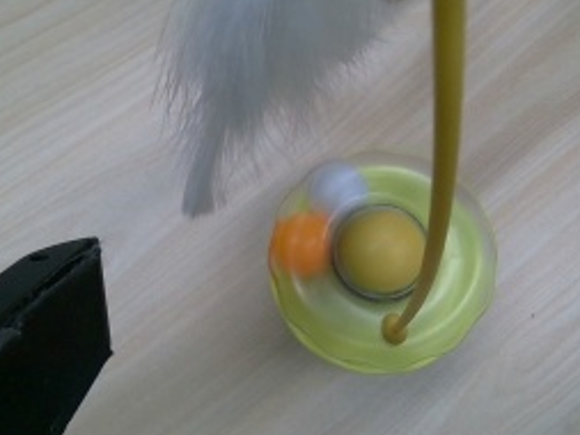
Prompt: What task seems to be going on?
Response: Handling a pet toy

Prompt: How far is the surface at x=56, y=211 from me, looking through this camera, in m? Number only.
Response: 0.245

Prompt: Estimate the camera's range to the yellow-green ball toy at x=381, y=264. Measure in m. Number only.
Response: 0.176

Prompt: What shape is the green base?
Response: It is round, like a disc.

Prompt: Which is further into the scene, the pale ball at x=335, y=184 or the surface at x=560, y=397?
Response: surface at x=560, y=397

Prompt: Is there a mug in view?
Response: No, there isn't.

